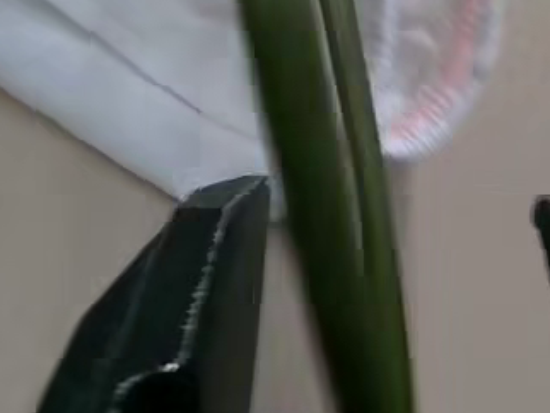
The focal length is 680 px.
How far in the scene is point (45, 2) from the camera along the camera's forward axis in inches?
7.60

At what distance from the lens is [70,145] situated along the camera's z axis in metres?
0.195

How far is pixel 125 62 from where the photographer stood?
19.6 cm

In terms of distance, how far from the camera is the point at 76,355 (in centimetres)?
6.6
